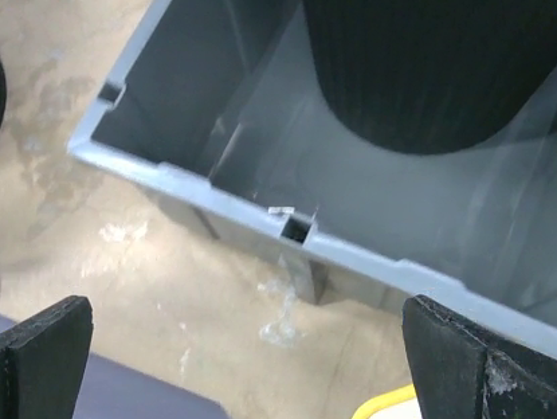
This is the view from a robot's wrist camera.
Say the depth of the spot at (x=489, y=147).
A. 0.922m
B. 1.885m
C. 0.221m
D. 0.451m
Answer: D.
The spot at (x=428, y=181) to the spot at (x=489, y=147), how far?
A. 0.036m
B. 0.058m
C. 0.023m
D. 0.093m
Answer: B.
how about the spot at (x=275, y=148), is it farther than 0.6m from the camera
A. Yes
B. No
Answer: B.
